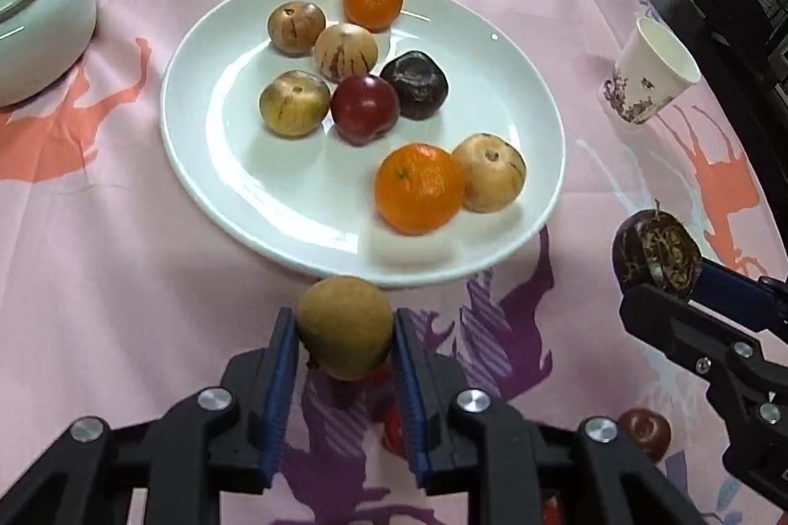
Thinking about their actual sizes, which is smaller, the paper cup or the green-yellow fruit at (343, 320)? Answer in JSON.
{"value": "green-yellow fruit"}
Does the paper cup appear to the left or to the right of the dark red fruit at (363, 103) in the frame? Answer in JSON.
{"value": "right"}
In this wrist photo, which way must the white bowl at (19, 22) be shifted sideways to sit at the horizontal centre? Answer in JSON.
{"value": "right"}
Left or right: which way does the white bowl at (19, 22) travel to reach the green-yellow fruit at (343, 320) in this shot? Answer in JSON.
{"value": "right"}
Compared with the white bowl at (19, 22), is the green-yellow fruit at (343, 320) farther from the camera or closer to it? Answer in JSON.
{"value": "closer"}
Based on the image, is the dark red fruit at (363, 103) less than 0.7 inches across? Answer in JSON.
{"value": false}
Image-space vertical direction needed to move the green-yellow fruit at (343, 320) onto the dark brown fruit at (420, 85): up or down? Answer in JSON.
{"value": "up"}
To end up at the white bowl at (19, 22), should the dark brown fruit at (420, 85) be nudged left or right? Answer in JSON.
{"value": "left"}
